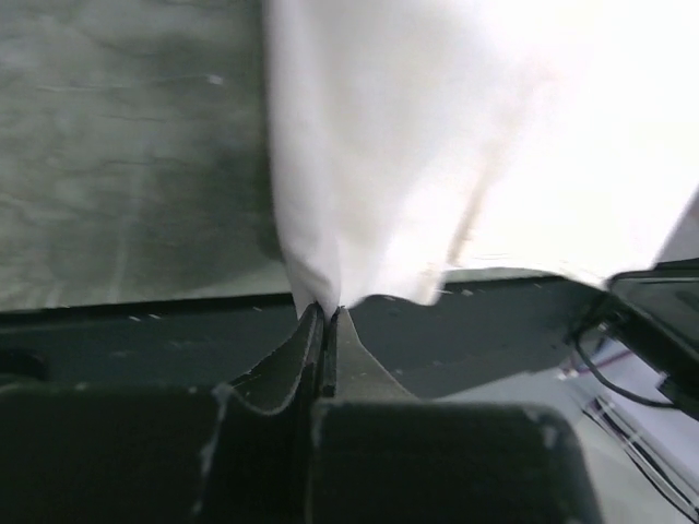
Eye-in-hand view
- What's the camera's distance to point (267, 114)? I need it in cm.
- 13.0 centimetres
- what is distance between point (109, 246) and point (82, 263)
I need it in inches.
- 0.4 inches
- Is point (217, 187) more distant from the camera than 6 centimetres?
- yes
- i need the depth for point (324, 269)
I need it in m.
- 0.162 metres
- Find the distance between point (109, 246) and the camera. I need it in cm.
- 13.2 centimetres
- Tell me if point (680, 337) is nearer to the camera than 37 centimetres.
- yes
